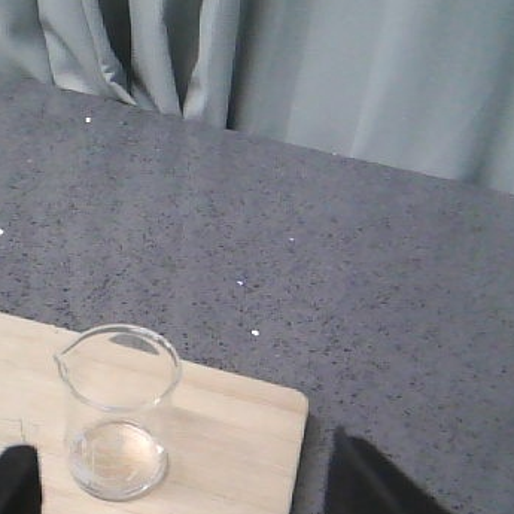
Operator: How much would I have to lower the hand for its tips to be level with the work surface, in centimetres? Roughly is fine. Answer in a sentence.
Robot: The fingertips are 18 centimetres off the work surface.
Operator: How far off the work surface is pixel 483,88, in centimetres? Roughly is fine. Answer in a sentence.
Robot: Relative to the work surface, the height of pixel 483,88 is 8 centimetres.
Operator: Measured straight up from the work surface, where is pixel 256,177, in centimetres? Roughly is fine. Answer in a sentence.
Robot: Relative to the work surface, the height of pixel 256,177 is 0 centimetres.
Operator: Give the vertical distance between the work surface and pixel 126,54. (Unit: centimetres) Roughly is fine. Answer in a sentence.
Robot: Pixel 126,54 is 4 centimetres above the work surface.
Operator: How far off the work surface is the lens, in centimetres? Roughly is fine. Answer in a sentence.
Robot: The lens's height over the work surface is 28 centimetres.
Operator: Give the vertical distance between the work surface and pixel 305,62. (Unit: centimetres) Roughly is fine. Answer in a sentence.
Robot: Relative to the work surface, the height of pixel 305,62 is 6 centimetres.
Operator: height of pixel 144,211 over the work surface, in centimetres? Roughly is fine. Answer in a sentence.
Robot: Relative to the work surface, the height of pixel 144,211 is 0 centimetres.
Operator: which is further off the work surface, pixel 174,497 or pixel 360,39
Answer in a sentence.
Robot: The one that's higher is pixel 360,39.
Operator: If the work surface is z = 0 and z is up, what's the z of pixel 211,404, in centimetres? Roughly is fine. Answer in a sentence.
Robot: Relative to the work surface, the height of pixel 211,404 is 2 centimetres.
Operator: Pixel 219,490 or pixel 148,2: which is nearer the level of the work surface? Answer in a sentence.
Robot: The one that's lower is pixel 219,490.
